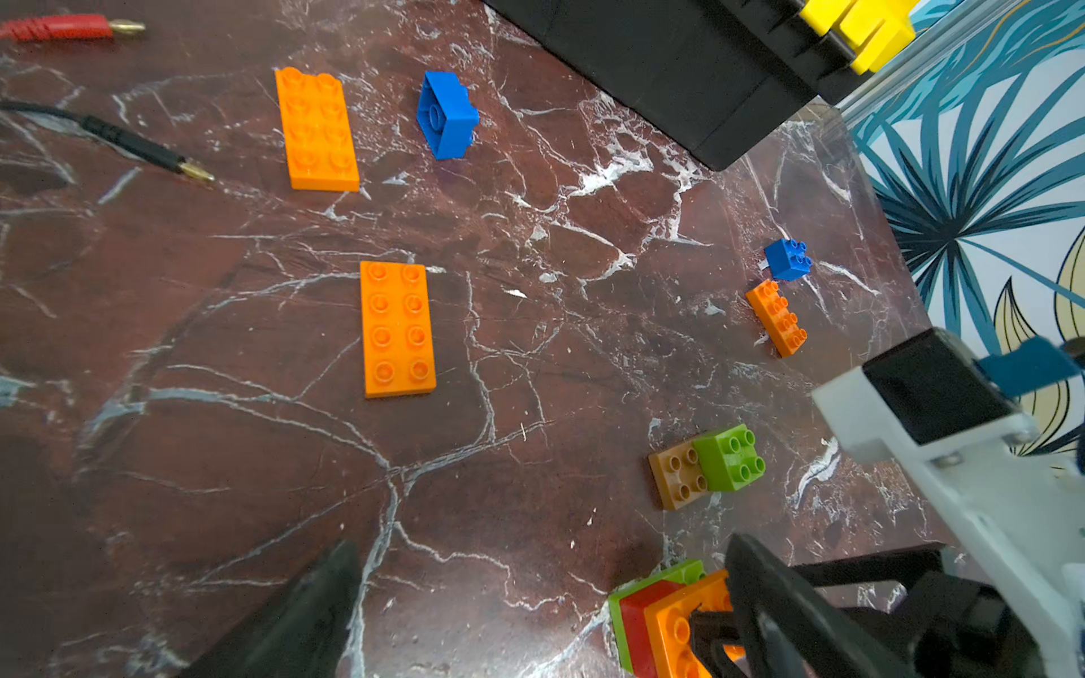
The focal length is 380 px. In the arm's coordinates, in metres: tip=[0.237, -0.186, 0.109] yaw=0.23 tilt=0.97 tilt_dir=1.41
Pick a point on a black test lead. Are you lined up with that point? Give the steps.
Black test lead: at (135, 144)
Going straight down, the gripper lands at: (438, 533)
Error right in the image ~ -0.149 m
Error up in the image ~ 0.149 m
Image right, in the arm's axes = (cos(yaw), sin(yaw)) = (cos(0.23), sin(0.23)) = (0.974, 0.228)
Image up, in the arm's axes = (-sin(yaw), cos(yaw)) = (-0.228, 0.974)
Move = error right * image right + error up * image up = -0.149 * (0.974, 0.228) + 0.149 * (-0.228, 0.974) = (-0.179, 0.111) m
Goal = tip + move = (0.237, -0.186) + (-0.179, 0.111) = (0.058, -0.075) m
Distance to move = sqrt((-0.179)**2 + 0.111**2) = 0.211 m
Lined up (within 0.02 m)? 0.211 >= 0.02, so no
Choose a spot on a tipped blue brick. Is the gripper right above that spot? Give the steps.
Tipped blue brick: at (447, 113)
Going straight down, the gripper lands at: (438, 533)
Error right in the image ~ -0.025 m, ignoring height (the point only appears right of the landing spot because of the viewpoint)
Error up in the image ~ 0.205 m
Image right, in the arm's axes = (cos(yaw), sin(yaw)) = (cos(0.23), sin(0.23)) = (0.974, 0.228)
Image up, in the arm's axes = (-sin(yaw), cos(yaw)) = (-0.228, 0.974)
Move = error right * image right + error up * image up = -0.025 * (0.974, 0.228) + 0.205 * (-0.228, 0.974) = (-0.071, 0.194) m
Goal = tip + move = (0.237, -0.186) + (-0.071, 0.194) = (0.166, 0.008) m
Distance to move = sqrt((-0.071)**2 + 0.194**2) = 0.207 m
Lined up (within 0.02 m)? 0.207 >= 0.02, so no
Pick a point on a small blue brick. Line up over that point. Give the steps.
Small blue brick: at (787, 259)
Going straight down, the gripper lands at: (438, 533)
Error right in the image ~ 0.310 m
Error up in the image ~ 0.219 m
Image right, in the arm's axes = (cos(yaw), sin(yaw)) = (cos(0.23), sin(0.23)) = (0.974, 0.228)
Image up, in the arm's axes = (-sin(yaw), cos(yaw)) = (-0.228, 0.974)
Move = error right * image right + error up * image up = 0.310 * (0.974, 0.228) + 0.219 * (-0.228, 0.974) = (0.252, 0.284) m
Goal = tip + move = (0.237, -0.186) + (0.252, 0.284) = (0.489, 0.098) m
Distance to move = sqrt(0.252**2 + 0.284**2) = 0.380 m
Already lined up (within 0.02 m)? 0.380 >= 0.02, so no
